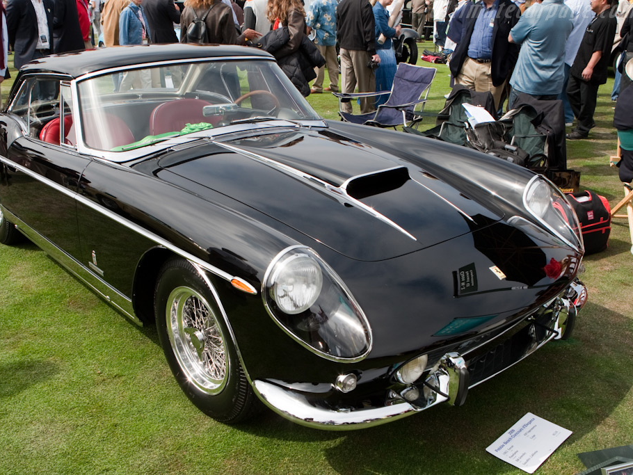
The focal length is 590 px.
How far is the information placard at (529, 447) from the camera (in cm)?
246.1
